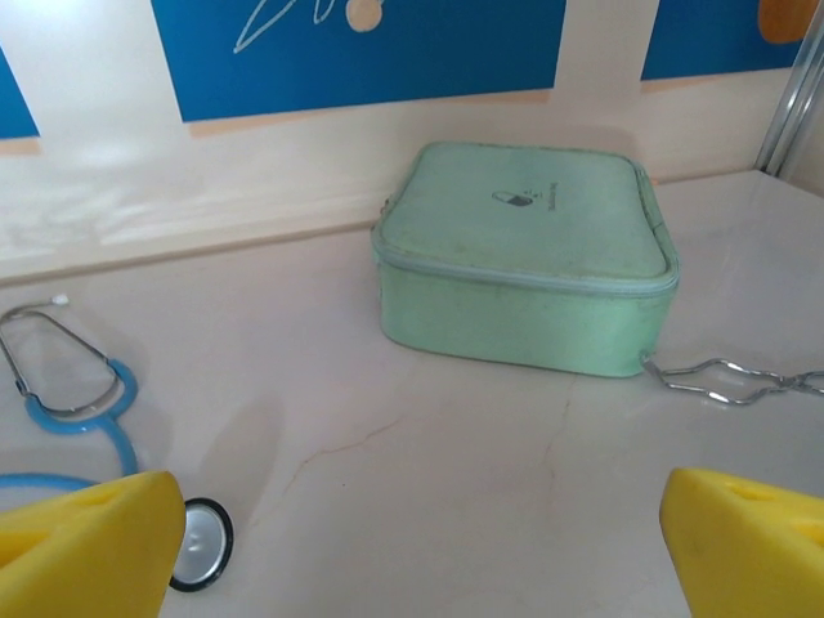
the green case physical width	21.7 cm
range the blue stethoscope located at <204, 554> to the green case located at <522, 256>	26.6 cm
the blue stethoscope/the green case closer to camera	the blue stethoscope
